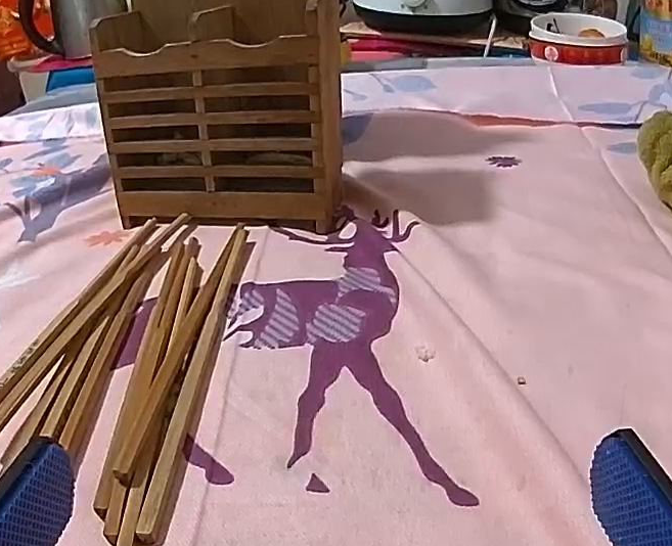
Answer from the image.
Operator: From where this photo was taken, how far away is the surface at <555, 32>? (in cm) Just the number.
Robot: 68.6
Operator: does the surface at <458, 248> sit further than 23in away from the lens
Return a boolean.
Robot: False
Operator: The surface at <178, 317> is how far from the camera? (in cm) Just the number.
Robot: 29.6
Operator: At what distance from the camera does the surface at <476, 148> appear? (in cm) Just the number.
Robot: 46.7
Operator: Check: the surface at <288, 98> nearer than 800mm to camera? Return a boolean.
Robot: True
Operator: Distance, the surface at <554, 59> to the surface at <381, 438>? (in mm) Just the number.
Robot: 562
